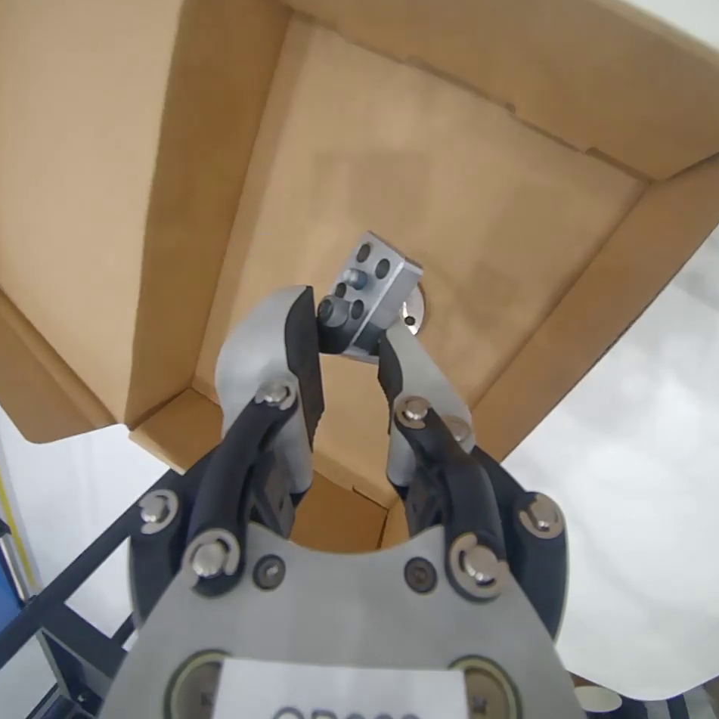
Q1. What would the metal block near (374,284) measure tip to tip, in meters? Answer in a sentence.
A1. The physical length of the metal block near (374,284) comes to roughly 0.041 m.

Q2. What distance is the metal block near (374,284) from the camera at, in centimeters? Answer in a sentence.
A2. In camera coordinates, the metal block near (374,284) has a depth of 12.3 cm.

